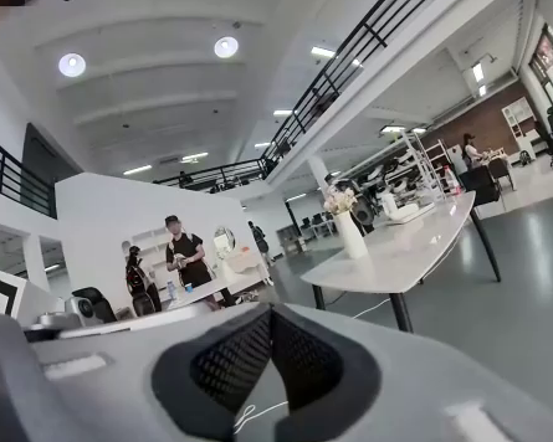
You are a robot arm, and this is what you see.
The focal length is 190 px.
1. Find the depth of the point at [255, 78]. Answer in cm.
522cm.
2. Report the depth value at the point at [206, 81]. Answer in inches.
201in.
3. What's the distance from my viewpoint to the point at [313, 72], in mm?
5818mm.
